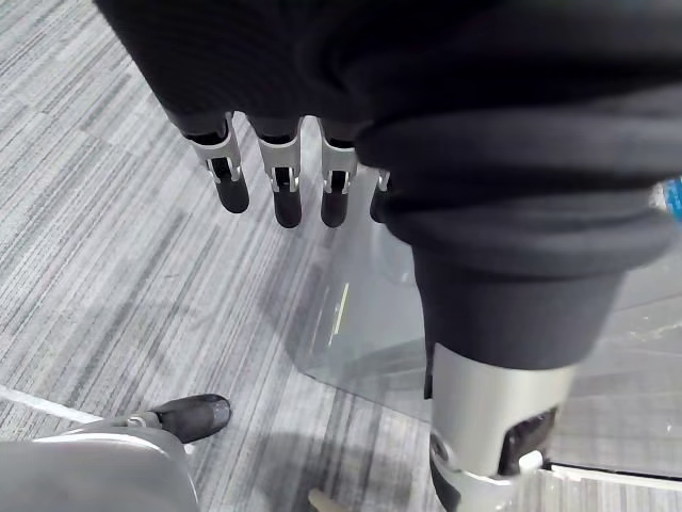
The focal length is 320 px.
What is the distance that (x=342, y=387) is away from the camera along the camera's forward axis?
1.946ft

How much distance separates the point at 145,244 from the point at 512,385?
0.641 m

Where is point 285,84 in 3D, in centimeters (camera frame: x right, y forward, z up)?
(-1.3, 6.4, 3.6)

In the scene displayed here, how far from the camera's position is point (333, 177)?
15.1cm

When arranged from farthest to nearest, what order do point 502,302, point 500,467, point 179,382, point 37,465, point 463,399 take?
point 179,382 > point 37,465 > point 500,467 > point 463,399 > point 502,302

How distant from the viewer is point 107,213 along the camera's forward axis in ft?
1.843

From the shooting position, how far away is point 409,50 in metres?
0.042

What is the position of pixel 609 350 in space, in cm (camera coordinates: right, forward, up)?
(18.2, 22.6, -5.9)

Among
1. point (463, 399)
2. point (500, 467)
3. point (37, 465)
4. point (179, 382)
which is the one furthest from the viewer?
point (179, 382)

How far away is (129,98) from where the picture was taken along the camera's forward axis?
0.645m

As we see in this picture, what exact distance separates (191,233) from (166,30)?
60.1 cm

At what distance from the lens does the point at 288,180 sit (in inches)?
6.65

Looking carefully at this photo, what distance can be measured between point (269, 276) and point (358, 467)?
1.244 ft

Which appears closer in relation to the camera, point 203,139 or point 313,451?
point 203,139

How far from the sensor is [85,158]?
0.580 m

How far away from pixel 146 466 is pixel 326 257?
1.628ft

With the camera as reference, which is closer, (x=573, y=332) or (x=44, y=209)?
(x=573, y=332)

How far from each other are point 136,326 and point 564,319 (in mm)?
611

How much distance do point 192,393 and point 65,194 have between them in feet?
1.321

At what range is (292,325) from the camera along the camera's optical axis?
604mm

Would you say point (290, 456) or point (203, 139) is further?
point (290, 456)

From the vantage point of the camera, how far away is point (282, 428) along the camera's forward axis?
54.7 centimetres

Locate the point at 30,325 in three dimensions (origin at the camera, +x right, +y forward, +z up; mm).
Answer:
(-475, 477, -88)
